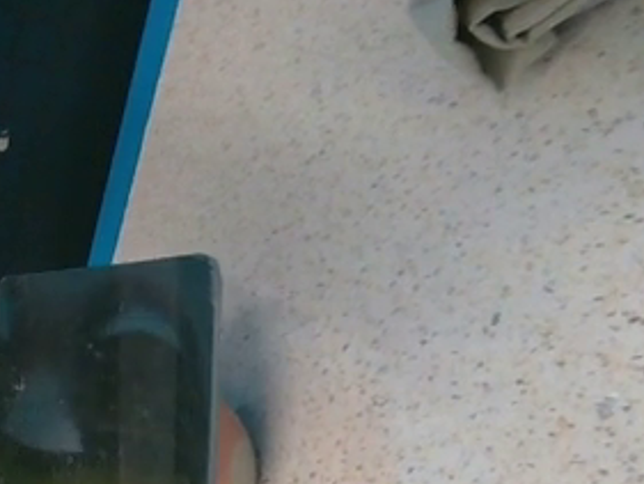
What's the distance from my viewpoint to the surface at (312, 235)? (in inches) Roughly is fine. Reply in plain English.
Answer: The estimated depth of the surface at (312, 235) from the camera is 20 in.
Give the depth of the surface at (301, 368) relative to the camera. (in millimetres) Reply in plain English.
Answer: From where the picture was taken, the surface at (301, 368) is about 483 mm away.
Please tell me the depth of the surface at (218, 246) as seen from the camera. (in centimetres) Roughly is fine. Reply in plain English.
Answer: The estimated depth of the surface at (218, 246) from the camera is 58 cm.
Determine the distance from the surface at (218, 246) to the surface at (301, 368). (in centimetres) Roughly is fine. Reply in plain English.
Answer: The estimated distance from the surface at (301, 368) to the surface at (218, 246) is 13 cm.
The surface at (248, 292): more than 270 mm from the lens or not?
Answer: Yes.
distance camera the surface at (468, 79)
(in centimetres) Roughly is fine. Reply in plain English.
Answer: Relative to the camera, the surface at (468, 79) sits at a depth of 43 cm.
